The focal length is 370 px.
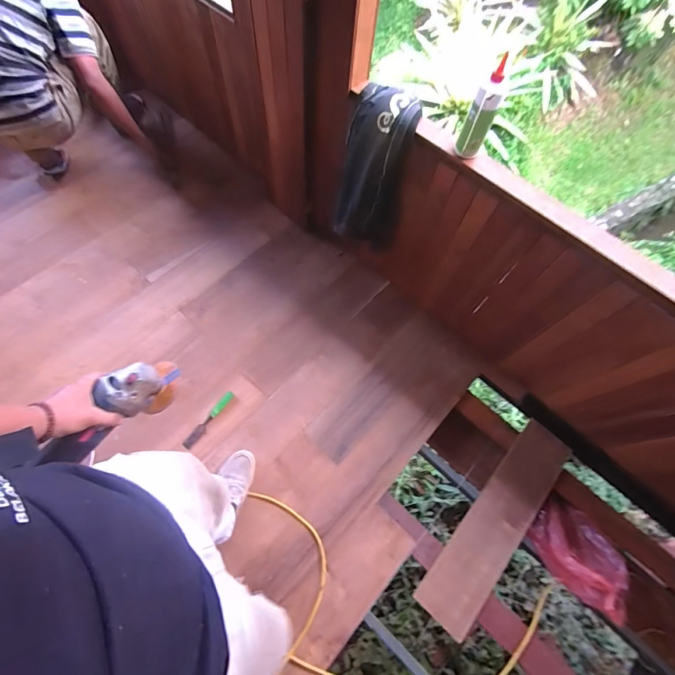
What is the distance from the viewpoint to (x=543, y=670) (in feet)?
3.686

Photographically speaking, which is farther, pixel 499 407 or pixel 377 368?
pixel 499 407

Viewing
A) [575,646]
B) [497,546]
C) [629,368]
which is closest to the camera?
[629,368]

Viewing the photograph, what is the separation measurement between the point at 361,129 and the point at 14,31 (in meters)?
1.306

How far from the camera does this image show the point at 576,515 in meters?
1.251

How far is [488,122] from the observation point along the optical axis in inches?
35.65

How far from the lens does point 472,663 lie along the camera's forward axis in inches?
68.39

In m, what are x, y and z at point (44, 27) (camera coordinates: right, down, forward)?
(-1.060, -1.122, 1.324)

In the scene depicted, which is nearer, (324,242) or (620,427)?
(620,427)

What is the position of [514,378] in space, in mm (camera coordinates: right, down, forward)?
(694, 161, 1434)

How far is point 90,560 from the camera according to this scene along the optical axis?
0.262 m

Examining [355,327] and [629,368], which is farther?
[355,327]

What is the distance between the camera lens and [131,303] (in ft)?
4.796

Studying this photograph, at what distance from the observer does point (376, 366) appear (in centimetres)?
140.0

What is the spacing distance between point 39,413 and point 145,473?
0.566 feet

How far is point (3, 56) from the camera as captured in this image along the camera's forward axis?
1.298 m

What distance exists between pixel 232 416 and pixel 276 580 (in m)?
0.525

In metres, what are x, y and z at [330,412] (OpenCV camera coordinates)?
(-0.024, 0.271, 1.327)

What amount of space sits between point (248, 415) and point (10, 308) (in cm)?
110.2

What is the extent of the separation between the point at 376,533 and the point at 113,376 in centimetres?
92.4

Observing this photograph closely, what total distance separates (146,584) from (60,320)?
152.1 centimetres

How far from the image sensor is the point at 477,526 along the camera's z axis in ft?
3.943

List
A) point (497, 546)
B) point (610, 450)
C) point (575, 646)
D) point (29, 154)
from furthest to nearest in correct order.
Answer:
point (575, 646)
point (29, 154)
point (610, 450)
point (497, 546)
